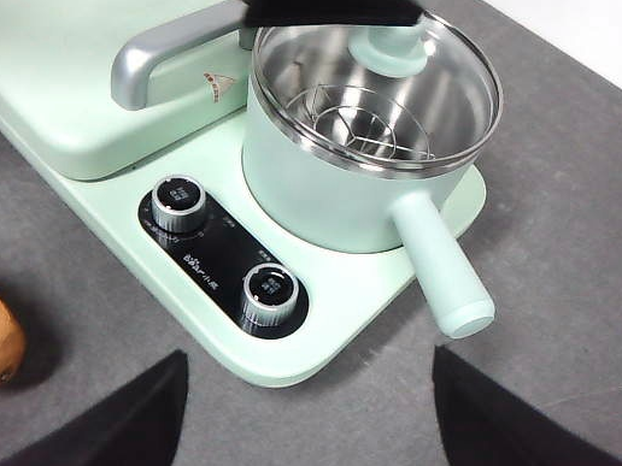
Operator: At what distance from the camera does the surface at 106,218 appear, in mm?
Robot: Maybe 345 millimetres.
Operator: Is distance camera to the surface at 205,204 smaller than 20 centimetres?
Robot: nope
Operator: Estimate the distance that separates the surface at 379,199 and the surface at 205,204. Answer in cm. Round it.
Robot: approx 11 centimetres
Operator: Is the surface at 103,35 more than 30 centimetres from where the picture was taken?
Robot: yep
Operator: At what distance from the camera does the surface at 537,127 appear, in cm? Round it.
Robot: 58 centimetres or so.
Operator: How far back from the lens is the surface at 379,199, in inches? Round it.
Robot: Its depth is about 13 inches.
